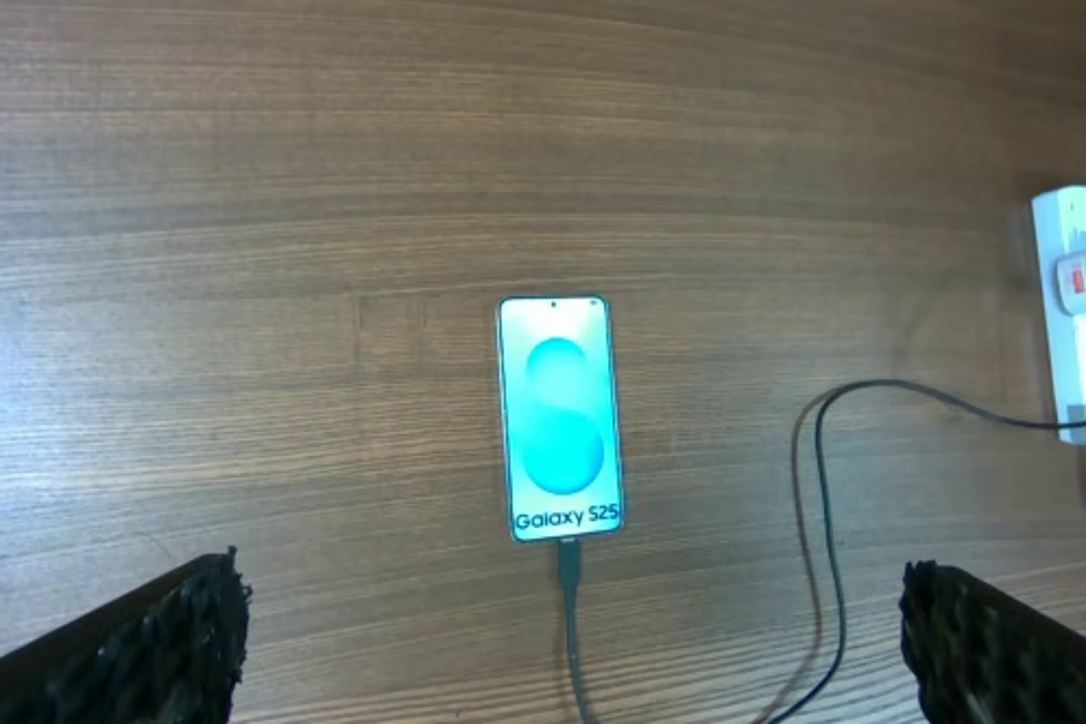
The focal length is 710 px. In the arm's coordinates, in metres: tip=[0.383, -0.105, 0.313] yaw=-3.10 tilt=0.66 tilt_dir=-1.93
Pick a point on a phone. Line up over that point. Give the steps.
Phone: pixel (554, 330)
Where the gripper would land: (418, 483)
Offset right in the picture: about 0.077 m
Offset up in the picture: about 0.093 m
Picture right, in the arm's axes = (cos(yaw), sin(yaw)) = (cos(-3.10), sin(-3.10)) = (-0.999, -0.042)
Picture up, in the arm's axes = (-sin(yaw), cos(yaw)) = (0.042, -0.999)
Move = offset right * picture right + offset up * picture up = 0.077 * (-0.999, -0.042) + 0.093 * (0.042, -0.999) = (-0.073, -0.096) m
Goal = tip + move = (0.383, -0.105) + (-0.073, -0.096) = (0.310, -0.201) m
Distance to move = sqrt((-0.073)^2 + (-0.096)^2) = 0.121 m
Lined up already (within 0.02 m)? 0.121 >= 0.02, so no
